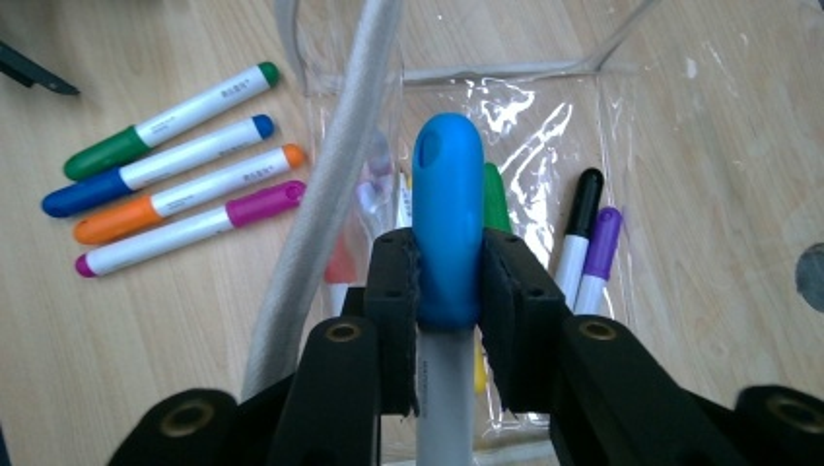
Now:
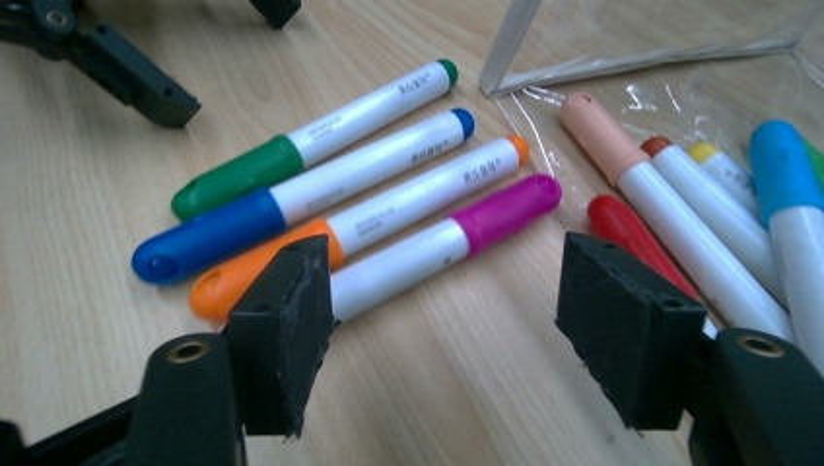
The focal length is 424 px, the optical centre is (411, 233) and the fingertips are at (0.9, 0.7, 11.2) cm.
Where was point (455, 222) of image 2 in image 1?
[225, 210]
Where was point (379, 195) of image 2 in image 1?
[189, 181]
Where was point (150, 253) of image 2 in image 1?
[49, 203]
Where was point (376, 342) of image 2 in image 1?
[178, 266]
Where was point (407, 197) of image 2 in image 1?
[202, 187]
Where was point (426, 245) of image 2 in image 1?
[204, 222]
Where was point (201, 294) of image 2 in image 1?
[78, 231]
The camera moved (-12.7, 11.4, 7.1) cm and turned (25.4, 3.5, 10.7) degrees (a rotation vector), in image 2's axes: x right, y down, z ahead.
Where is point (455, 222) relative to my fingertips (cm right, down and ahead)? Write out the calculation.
Same point in image 1: (225, 210)
Lens distortion: small
Without the rotation = (225, 210) rotated by (-25.4, -3.5, -10.7) degrees = (190, 453)
Parallax in x = 190 - 455 = -265 px
Pixels from centre = 190 - 411 = -221 px
Depth = (focal length * move right - pixels from centre * move ahead) / parallax = (424 * (-12.7) - (-221) * 7.1) / (-265) = (-5384.8 - (-1569.1)) / (-265) = -3815.7 / (-265) = 14.4 cm
Right of the camera = (x - centre x) * depth / focal length = (455 - 411) * 14.4 / 424 = 1.5 cm
Down from the camera = (y - centre y) * depth / focal length = (222 - 233) * 14.4 / 424 = -0.4 cm
From the fingertips = (right, down, depth) - fingertips = (1.5, -0.4, 14.4) - (0.9, 0.7, 11.2) = (0.6, -1.1, 3.2) cm
Between the fingers? no
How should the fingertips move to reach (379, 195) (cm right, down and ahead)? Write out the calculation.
Same point in image 1: (189, 181)
Lens distortion: small
Without the rotation = (189, 181) rotated by (-25.4, -3.5, -10.7) degrees = (150, 426)
Parallax in y = 426 - 195 = 231 px
Pixels from centre = 426 - 233 = 193 px
Depth = (focal length * move down - pixels from centre * move ahead) / parallax = (424 * 11.4 - 193 * 7.1) / 231 = (4833.6 - 1370.3) / 231 = 3463.3 / 231 = 15.0 cm
Right of the camera = (x - centre x) * depth / focal length = (379 - 411) * 15.0 / 424 = -1.1 cm
Down from the camera = (y - centre y) * depth / focal length = (195 - 233) * 15.0 / 424 = -1.3 cm
From the fingertips = (right, down, depth) - fingertips = (-1.1, -1.3, 15.0) - (0.9, 0.7, 11.2) = (-2.0, -2.0, 3.8) cm
Between the fingers? no
